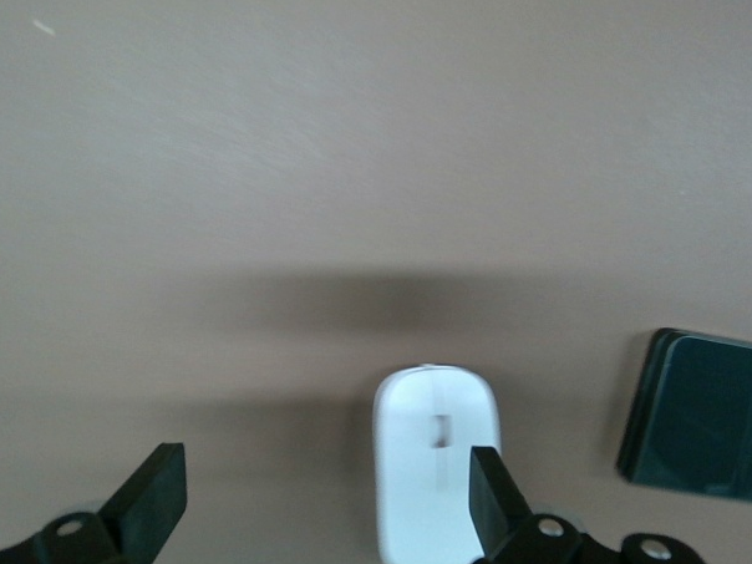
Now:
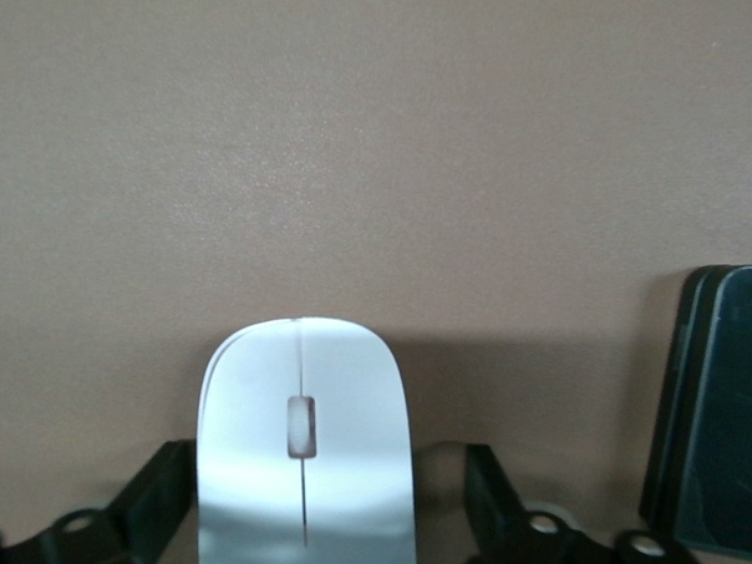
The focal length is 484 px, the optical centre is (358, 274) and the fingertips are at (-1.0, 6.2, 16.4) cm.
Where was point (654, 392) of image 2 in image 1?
[628, 401]
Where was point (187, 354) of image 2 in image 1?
[360, 380]
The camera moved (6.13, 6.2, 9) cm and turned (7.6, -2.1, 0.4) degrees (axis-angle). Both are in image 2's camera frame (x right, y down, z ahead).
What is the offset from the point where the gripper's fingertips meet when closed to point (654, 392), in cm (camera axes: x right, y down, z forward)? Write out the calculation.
Same point in image 1: (628, 401)
Lens distortion: small
Corrected for the turn = (628, 401) rotated by (-7.6, 2.1, -0.4) degrees = (666, 474)
Parallax in y = 474 − 392 = 82 px
Pixels from centre = 474 − 274 = 200 px
Depth = (focal length × move down − pixels from centre × move ahead) / parallax = (484 × 6.2 − 200 × 9) / 82 = (3000.8 − 1800) / 82 = 1200.8 / 82 = 14.6 cm
Right of the camera = (x − centre x) × depth / focal length = (654 − 358) × 14.6 / 484 = 8.9 cm
Down from the camera = (y − centre y) × depth / focal length = (392 − 274) × 14.6 / 484 = 3.6 cm
From the fingertips = (right, down, depth) − fingertips = (8.9, 3.6, 14.6) − (-1.0, 6.2, 16.4) = (9.9, -2.6, -1.8) cm
Is that point where the fingertips would close? no
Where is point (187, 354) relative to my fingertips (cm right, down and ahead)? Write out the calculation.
Same point in image 1: (360, 380)
Lens distortion: small
Corrected for the turn = (360, 380) rotated by (-7.6, 2.1, -0.4) degrees = (379, 450)
Parallax in x = 379 − 187 = 192 px
Pixels from centre = 379 − 358 = 21 px
Depth = (focal length × move right − pixels from centre × move ahead) / parallax = (484 × 6.13 − 21 × 9) / 192 = (2966.92 − 189) / 192 = 2777.92 / 192 = 14.5 cm
Right of the camera = (x − centre x) × depth / focal length = (187 − 358) × 14.5 / 484 = -5.1 cm
Down from the camera = (y − centre y) × depth / focal length = (354 − 274) × 14.5 / 484 = 2.4 cm
From the fingertips = (right, down, depth) − fingertips = (-5.1, 2.4, 14.5) − (-1.0, 6.2, 16.4) = (-4.1, -3.8, -1.9) cm
Is that point where the fingertips would close? no
